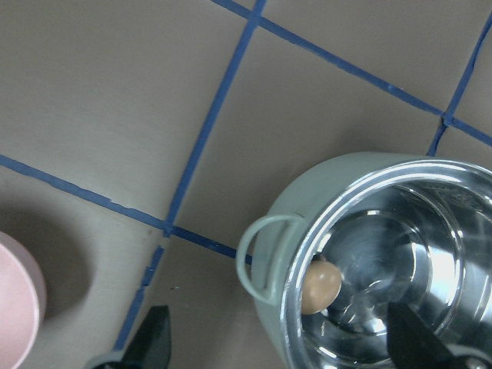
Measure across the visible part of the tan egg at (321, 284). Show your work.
Actual size ≈ 4.7 cm
Edge pixels: (319, 311), (324, 261)
Size in pixels = sqrt((324 - 319)^2 + (311 - 261)^2) = 50 px
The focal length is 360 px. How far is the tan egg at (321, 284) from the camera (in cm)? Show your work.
Depth = focal length * actual size / size in pixels = 360 * 4.7 / 50 = 33.8 cm
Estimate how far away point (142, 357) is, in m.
0.11
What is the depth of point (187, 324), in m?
0.39
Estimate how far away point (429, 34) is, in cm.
40.1
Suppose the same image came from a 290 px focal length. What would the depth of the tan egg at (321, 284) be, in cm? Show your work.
Depth = focal length * actual size / size in pixels = 290 * 4.7 / 50 = 27.3 cm
